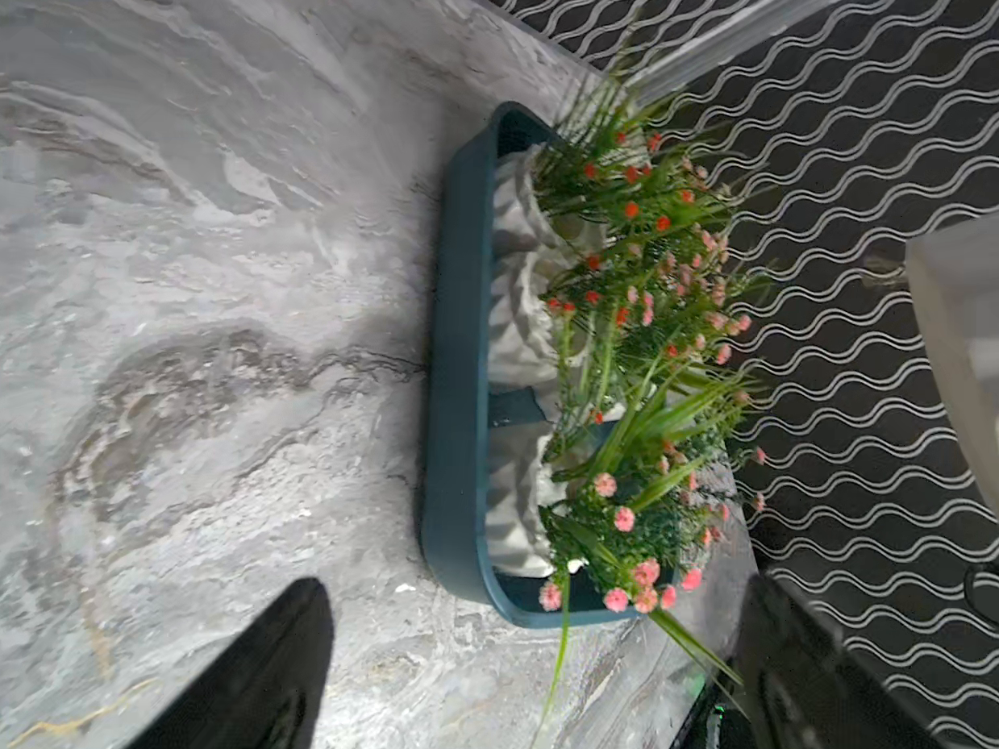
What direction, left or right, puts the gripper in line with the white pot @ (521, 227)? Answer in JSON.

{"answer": "left"}

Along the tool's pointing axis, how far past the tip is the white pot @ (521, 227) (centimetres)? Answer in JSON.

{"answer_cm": 32.7}

